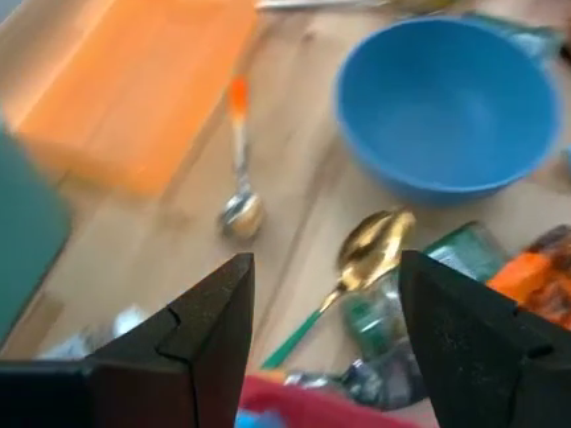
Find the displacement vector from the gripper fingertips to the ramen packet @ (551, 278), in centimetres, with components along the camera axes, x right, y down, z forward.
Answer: [15.4, 3.3, 15.5]
